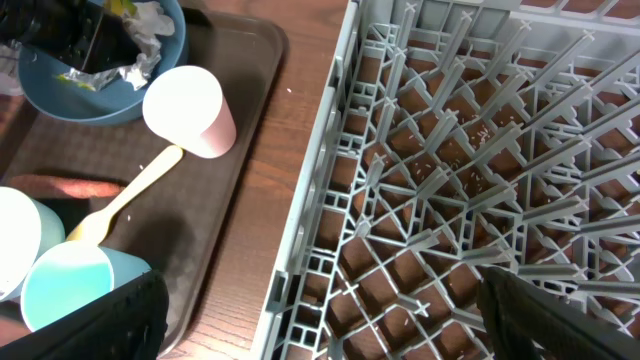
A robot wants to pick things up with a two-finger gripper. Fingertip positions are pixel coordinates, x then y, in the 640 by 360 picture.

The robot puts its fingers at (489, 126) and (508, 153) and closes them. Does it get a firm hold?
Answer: Yes

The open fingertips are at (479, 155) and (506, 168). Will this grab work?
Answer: No

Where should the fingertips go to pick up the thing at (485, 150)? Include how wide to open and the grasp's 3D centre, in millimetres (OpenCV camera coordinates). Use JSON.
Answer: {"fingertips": [[485, 125], [514, 155]], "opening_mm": 37, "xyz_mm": [168, -35, 297]}

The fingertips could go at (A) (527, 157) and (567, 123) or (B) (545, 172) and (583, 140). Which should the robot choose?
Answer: B

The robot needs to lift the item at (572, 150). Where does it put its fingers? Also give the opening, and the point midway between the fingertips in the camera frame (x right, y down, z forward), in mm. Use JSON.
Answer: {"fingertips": [[538, 130], [579, 180]], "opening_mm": 59, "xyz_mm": [233, -23, 310]}

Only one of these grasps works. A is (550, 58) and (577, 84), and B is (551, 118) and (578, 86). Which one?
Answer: B

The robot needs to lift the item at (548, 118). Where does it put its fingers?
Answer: [[548, 90], [576, 116]]

